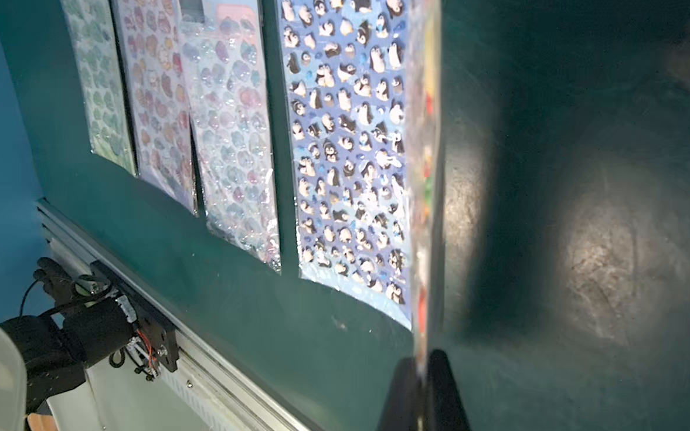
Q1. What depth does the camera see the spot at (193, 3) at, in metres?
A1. That's 0.282 m.

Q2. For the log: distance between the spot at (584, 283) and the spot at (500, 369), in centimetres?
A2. Approximately 7.3 cm.

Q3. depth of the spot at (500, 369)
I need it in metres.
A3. It's 0.217 m away.

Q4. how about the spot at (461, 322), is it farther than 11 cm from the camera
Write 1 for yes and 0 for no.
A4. 1

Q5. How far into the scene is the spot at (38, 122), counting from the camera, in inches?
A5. Its depth is about 24.0 in.

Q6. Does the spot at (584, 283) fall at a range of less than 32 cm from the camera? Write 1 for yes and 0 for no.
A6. 1

